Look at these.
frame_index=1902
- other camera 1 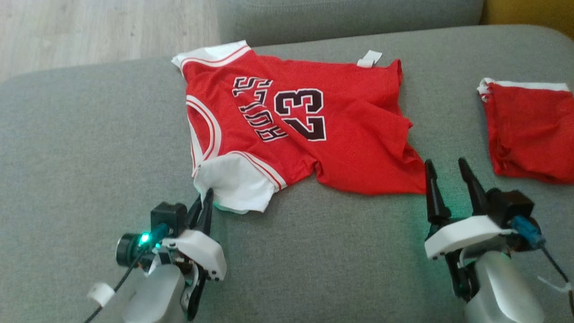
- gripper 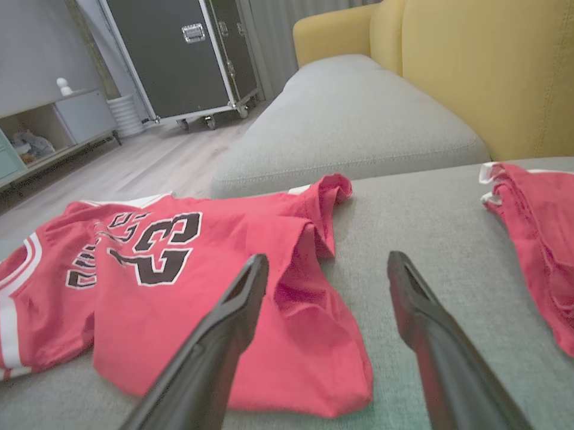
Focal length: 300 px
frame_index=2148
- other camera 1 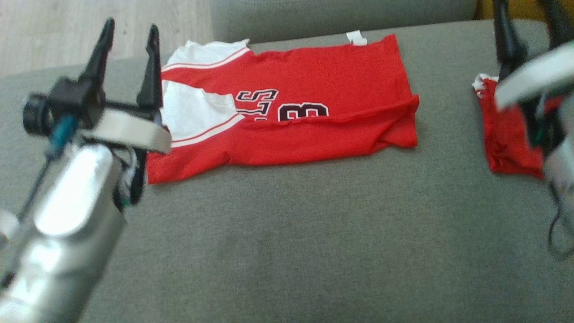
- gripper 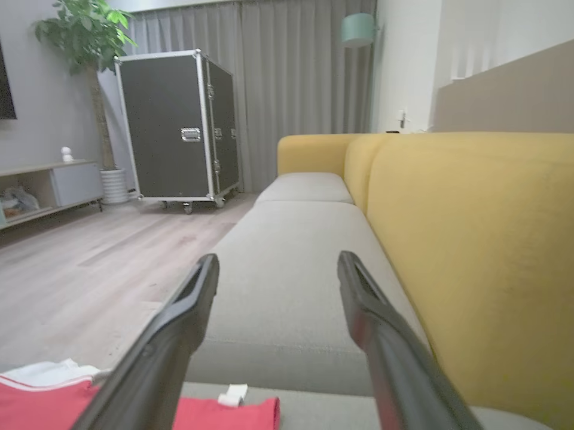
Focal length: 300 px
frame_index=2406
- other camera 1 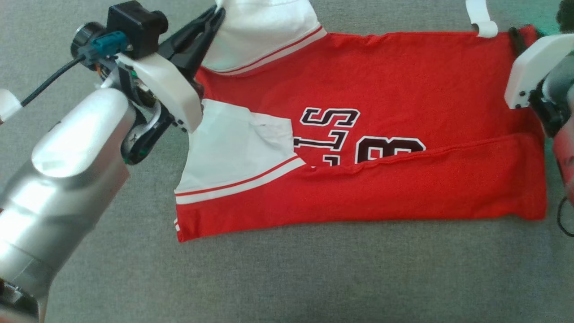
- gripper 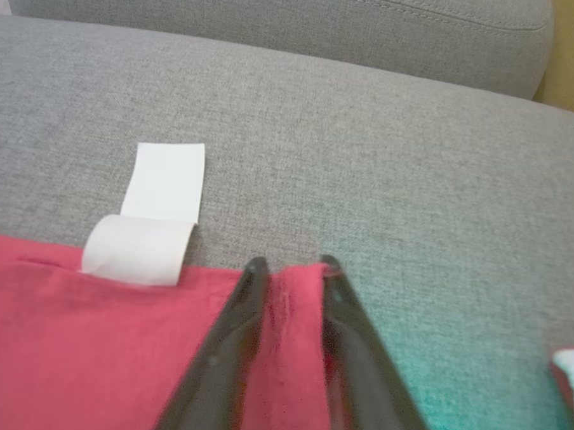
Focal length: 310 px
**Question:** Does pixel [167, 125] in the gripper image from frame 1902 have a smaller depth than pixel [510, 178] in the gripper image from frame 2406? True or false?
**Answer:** False.

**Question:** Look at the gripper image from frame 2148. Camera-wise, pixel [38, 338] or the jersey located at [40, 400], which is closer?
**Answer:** The jersey located at [40, 400].

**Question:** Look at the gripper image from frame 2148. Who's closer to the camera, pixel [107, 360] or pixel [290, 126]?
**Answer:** Pixel [107, 360].

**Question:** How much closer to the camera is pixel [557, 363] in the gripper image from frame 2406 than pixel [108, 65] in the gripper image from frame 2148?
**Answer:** 2622 millimetres.

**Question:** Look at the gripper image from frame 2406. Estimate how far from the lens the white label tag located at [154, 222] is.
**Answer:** 101 millimetres.

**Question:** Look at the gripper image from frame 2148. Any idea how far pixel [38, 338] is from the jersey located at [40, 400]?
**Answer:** 925 millimetres.

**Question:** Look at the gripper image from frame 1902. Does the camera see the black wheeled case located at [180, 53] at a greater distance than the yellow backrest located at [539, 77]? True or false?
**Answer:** True.

